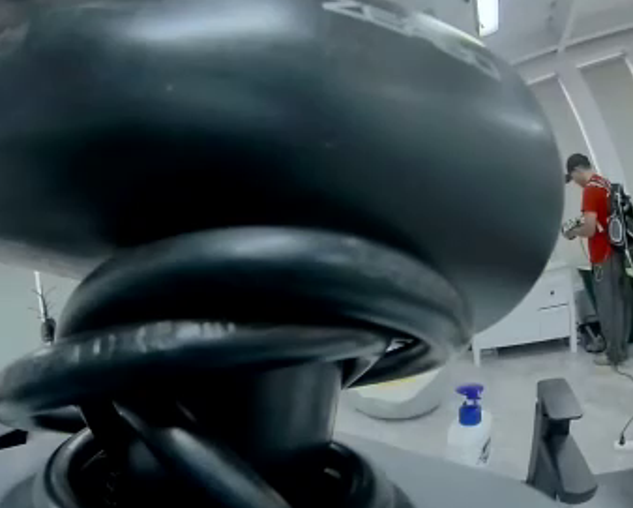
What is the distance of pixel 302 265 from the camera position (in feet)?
0.284

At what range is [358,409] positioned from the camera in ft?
7.200

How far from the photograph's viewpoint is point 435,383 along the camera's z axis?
1936mm

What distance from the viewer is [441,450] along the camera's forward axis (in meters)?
1.520

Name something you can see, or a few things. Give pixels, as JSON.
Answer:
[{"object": "hair dryer", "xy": [223, 135]}]
